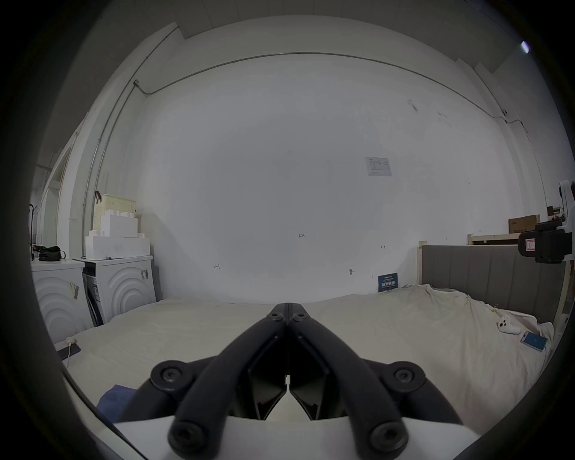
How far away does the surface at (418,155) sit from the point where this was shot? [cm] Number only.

117.5

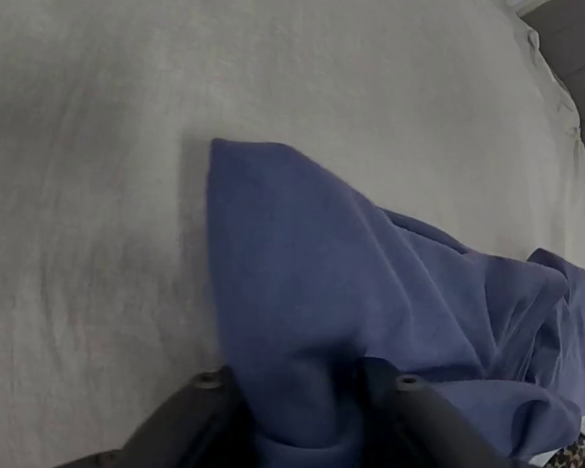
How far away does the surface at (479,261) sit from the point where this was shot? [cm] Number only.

17.8

